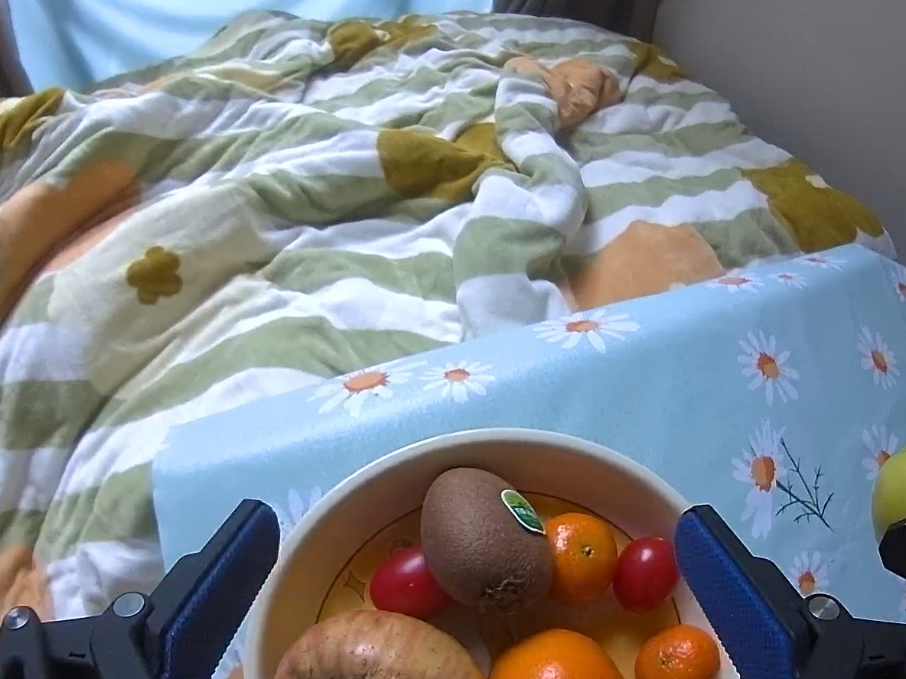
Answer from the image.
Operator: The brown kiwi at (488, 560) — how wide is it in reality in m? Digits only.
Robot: 0.041
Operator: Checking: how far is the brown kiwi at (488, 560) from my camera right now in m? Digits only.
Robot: 0.143
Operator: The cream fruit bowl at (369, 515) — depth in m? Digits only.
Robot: 0.180
